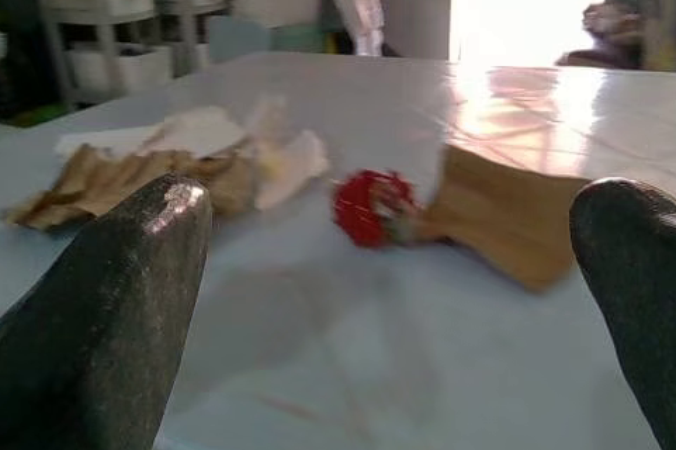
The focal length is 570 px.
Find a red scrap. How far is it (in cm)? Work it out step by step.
Pixel: (371, 206)
Opposite edges: (333, 209), (413, 209)
Size in the image = 413 - 333 = 80 px
True size ≈ 4.7 cm
Depth = focal length × true size / size in the image = 570 × 4.7 / 80 = 33.5 cm
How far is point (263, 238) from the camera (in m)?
0.358
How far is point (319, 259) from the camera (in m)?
0.333
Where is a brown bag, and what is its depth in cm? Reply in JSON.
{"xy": [512, 217], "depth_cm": 35.1}
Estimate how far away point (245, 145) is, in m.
0.481
